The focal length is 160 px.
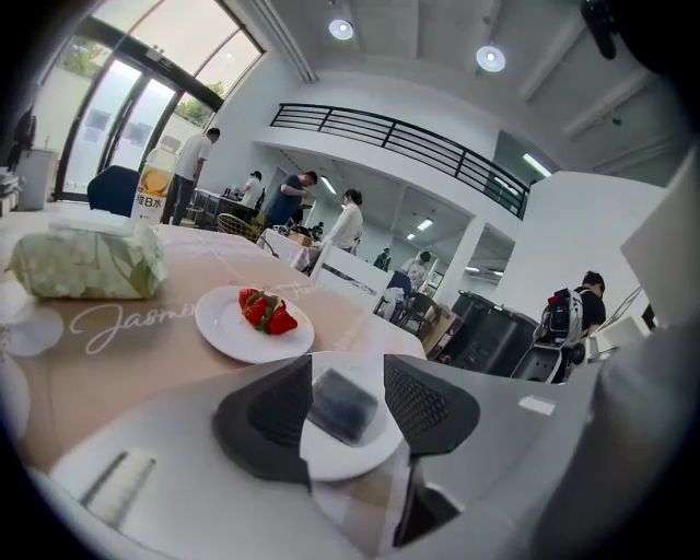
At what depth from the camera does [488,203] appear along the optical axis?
2.343 meters

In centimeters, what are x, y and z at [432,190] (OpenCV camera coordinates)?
(144.0, -152.2, 252.5)

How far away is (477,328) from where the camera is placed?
161.2 centimetres

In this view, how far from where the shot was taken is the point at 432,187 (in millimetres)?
2520

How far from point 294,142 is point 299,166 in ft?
4.659

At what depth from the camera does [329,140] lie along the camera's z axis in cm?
274.7

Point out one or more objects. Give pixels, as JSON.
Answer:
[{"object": "plain white round plate", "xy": [341, 458]}]

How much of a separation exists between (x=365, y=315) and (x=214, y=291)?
321 mm

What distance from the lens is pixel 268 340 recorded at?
171 mm

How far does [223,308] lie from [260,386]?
6.34 inches

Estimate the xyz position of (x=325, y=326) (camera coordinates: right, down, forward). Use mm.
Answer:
(-42, 82, 269)

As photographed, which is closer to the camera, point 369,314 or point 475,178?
point 369,314

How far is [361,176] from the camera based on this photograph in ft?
11.102

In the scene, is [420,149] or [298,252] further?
[420,149]

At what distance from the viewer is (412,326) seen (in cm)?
272.9

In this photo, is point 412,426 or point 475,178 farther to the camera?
point 475,178

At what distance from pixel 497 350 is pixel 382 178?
340.1 cm

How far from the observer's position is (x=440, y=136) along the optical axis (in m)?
2.413
